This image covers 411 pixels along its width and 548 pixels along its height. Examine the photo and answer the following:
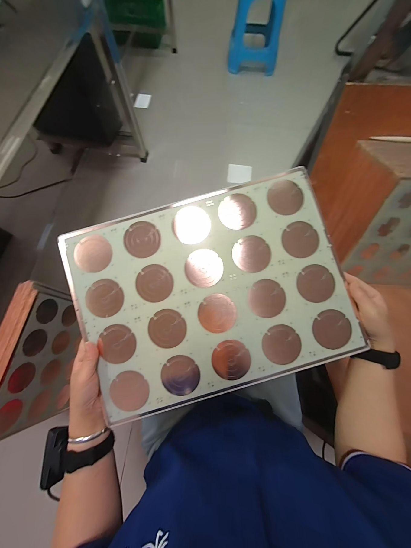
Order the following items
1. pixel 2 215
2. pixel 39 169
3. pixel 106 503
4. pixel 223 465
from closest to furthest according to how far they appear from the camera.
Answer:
pixel 223 465 → pixel 106 503 → pixel 2 215 → pixel 39 169

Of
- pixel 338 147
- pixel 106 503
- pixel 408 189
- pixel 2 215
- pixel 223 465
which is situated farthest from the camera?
pixel 2 215

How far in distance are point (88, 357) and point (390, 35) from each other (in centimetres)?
78.7

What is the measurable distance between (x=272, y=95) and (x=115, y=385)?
2.091 meters

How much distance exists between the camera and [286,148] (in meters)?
1.657

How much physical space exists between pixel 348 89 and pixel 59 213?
1142mm

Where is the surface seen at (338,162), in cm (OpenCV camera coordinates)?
(36.7, -30.8, 53.5)

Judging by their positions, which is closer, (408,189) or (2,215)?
(408,189)

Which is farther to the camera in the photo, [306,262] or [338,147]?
[338,147]

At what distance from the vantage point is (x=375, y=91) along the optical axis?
42.0cm

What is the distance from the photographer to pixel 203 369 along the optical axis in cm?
32.3

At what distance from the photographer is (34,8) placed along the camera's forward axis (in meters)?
0.469

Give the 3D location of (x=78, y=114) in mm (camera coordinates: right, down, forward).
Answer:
(-626, -786, 954)

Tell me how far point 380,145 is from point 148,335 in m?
0.682

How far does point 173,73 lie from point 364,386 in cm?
226.4

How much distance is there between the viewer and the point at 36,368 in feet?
1.634

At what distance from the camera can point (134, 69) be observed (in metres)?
1.510

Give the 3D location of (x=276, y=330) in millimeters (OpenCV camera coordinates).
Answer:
(120, 94, 325)

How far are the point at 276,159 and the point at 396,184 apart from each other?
156.6 centimetres

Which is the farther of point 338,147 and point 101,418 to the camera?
point 338,147

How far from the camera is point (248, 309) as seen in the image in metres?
0.330

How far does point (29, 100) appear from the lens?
19.53 inches

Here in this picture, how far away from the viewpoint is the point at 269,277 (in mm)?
333
